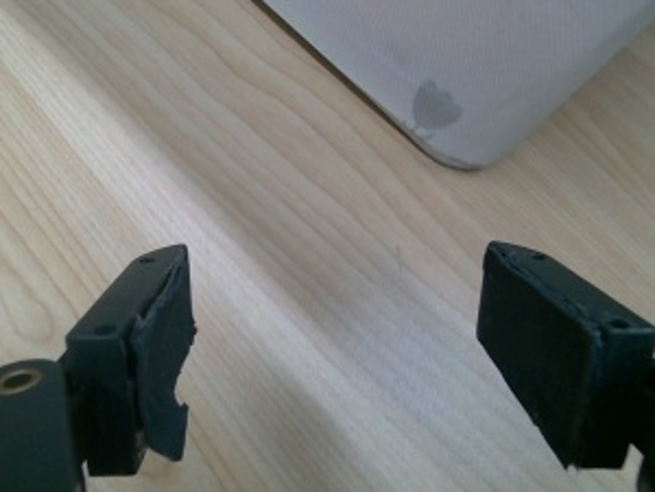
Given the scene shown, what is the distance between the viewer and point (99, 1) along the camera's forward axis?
0.605 ft

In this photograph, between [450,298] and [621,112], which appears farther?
[621,112]

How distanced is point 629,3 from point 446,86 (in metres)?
0.056

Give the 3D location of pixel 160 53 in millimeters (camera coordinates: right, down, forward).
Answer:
(-66, -76, 182)

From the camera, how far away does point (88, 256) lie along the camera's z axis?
0.468 feet

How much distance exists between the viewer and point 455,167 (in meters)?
0.196

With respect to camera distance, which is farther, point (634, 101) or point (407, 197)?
point (634, 101)

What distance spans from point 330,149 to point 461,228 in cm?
5.8

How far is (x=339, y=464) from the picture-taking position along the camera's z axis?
139 millimetres

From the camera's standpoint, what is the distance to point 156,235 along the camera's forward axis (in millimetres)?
152

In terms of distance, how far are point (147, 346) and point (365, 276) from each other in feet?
0.340

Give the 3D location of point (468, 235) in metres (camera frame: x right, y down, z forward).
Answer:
(0.053, -0.004, 0.184)

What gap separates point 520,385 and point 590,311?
0.022 m

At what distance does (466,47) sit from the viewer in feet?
0.504

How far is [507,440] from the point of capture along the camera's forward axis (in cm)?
15.6

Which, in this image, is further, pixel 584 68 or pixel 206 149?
pixel 206 149

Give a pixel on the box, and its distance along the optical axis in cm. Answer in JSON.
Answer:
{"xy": [468, 55], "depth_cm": 15.5}

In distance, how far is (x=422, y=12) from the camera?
6.10 inches
